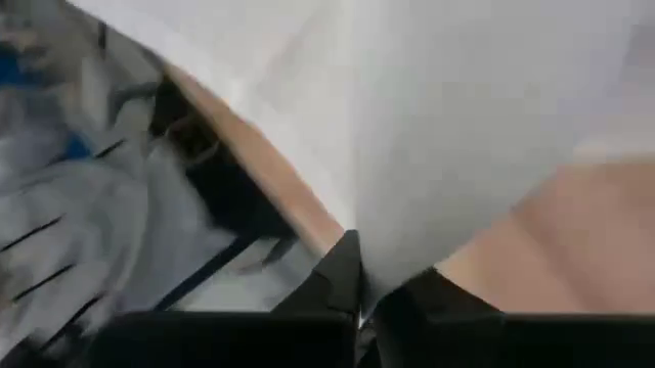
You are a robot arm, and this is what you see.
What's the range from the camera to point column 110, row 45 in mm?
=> It's roughly 1948 mm from the lens.
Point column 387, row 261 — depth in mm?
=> Roughly 80 mm.
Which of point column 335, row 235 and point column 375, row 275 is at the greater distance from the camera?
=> Point column 335, row 235 lies farther out.
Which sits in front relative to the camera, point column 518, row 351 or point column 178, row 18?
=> Point column 518, row 351, by the look of it.
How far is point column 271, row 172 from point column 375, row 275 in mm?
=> ~285 mm
